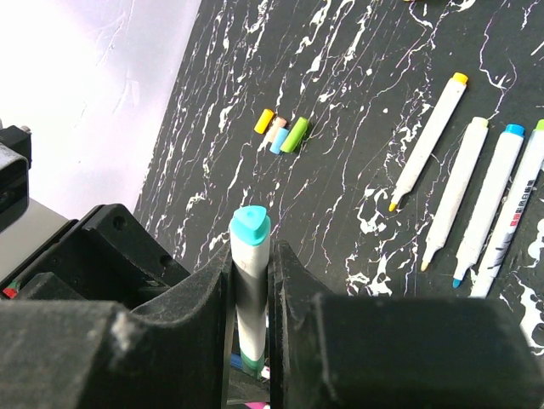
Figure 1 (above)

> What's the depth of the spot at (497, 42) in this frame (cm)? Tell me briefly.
About 23cm from the camera.
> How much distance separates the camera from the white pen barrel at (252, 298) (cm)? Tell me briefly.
13cm, roughly.
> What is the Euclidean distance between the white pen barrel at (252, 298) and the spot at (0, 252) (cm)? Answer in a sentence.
That's roughly 12cm.
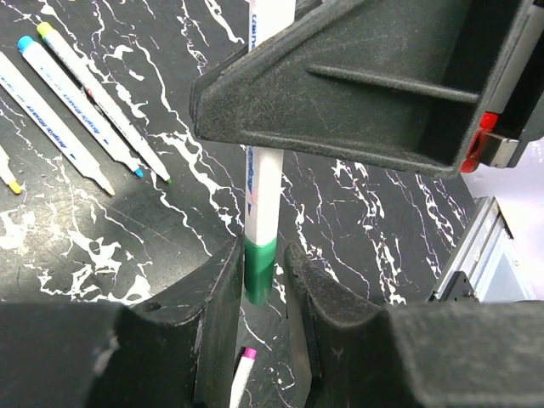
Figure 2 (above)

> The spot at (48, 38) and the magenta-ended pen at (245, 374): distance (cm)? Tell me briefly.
28cm
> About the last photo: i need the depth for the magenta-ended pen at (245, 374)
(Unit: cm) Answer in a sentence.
I'd say 26cm.
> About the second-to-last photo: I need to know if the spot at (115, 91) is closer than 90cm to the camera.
yep
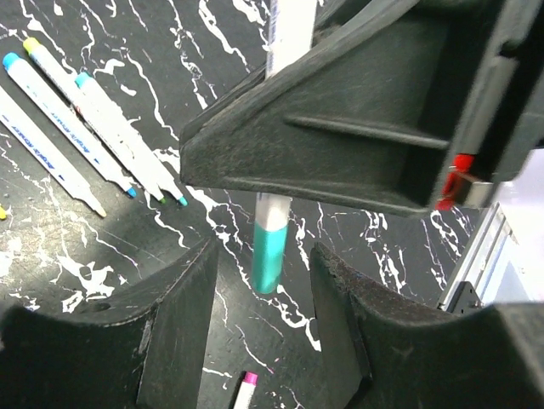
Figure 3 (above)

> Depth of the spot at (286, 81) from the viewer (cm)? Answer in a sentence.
It's about 9cm away.
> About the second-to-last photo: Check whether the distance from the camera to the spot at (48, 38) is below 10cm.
nope
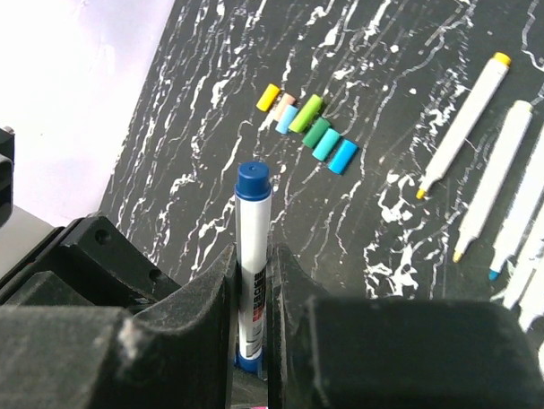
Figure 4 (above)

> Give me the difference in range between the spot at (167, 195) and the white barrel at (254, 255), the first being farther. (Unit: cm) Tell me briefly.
Approximately 42cm.
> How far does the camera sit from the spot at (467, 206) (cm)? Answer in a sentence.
The camera is 24cm from the spot at (467, 206).
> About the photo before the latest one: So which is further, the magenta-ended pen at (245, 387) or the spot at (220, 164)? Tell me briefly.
The magenta-ended pen at (245, 387), by depth.
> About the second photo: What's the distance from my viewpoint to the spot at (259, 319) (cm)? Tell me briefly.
28cm.
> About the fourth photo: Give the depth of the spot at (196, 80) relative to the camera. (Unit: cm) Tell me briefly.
Estimated at 54cm.
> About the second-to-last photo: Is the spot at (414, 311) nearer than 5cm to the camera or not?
nope
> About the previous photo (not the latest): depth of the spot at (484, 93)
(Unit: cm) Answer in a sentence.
I'd estimate 9cm.
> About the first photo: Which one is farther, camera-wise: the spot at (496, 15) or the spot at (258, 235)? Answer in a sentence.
The spot at (496, 15) is deeper.
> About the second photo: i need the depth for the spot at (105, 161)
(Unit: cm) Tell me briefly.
Roughly 23cm from the viewpoint.
